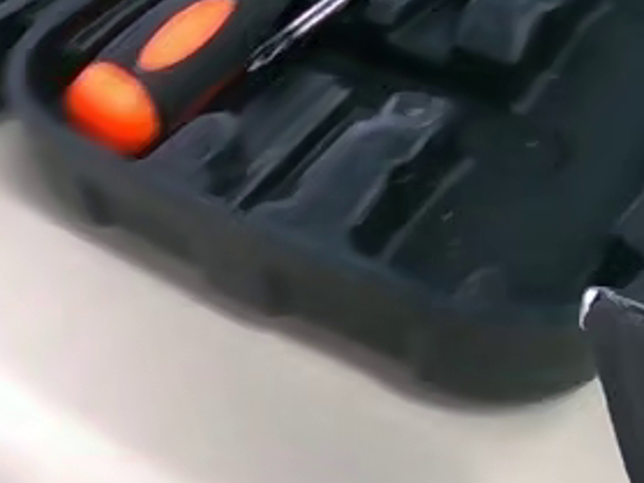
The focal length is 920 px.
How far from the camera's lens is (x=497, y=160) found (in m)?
0.204

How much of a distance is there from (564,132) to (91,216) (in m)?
0.106

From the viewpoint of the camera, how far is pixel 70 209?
199 millimetres

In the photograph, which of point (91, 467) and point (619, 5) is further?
point (619, 5)

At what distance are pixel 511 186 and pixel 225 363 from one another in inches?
2.85

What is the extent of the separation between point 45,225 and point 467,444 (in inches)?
3.91

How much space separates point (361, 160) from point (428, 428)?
5.1 cm

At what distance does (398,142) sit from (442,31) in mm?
55

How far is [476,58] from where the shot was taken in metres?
0.215

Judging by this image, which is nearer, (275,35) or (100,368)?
(100,368)

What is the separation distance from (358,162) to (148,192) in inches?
1.58

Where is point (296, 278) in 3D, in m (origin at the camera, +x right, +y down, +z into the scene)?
(-0.005, 0.007, 0.162)

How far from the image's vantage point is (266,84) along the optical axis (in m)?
0.211

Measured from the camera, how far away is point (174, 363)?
17.3 centimetres

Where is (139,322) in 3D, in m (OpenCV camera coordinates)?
(-0.036, 0.016, 0.179)

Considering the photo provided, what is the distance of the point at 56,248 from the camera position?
0.191m

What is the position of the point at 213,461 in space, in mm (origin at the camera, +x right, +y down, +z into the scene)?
(-19, 39, 159)

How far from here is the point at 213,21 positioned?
8.13 inches

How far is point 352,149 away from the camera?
0.588ft

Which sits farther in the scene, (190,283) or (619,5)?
(619,5)

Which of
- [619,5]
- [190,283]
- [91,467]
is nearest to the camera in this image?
[91,467]

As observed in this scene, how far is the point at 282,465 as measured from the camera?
159 millimetres

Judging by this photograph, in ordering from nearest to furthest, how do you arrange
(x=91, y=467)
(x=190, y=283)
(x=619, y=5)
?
(x=91, y=467) < (x=190, y=283) < (x=619, y=5)
